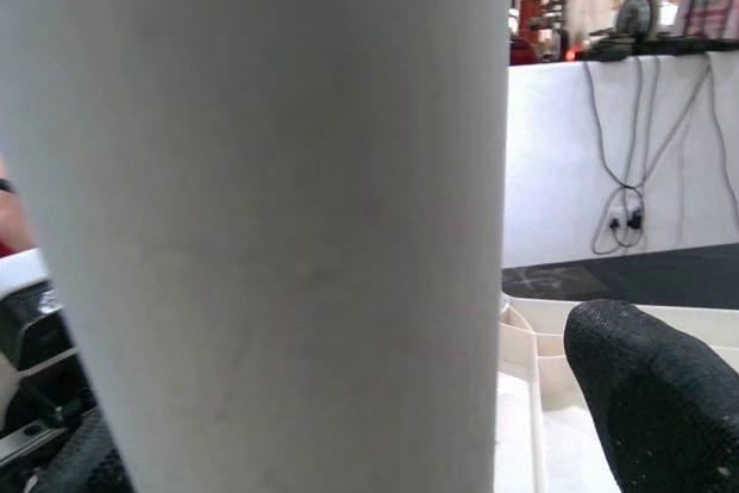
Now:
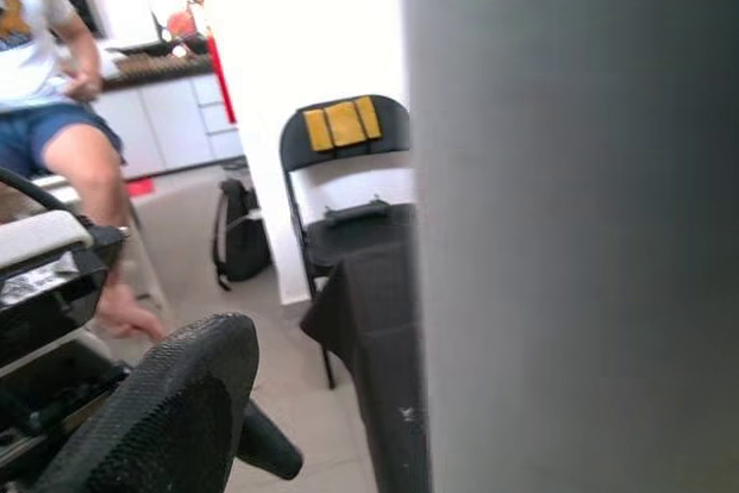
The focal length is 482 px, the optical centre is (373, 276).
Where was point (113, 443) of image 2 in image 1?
on the gripper
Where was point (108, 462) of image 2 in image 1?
on the gripper
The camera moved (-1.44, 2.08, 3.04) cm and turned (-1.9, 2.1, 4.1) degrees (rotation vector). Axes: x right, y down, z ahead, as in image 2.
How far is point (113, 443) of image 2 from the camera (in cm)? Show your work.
Match in image 1: it moves with the camera, so can't triangulate
Depth ≈ 6.2 cm
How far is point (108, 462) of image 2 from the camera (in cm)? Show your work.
Match in image 1: it moves with the camera, so can't triangulate
Depth ≈ 6.0 cm
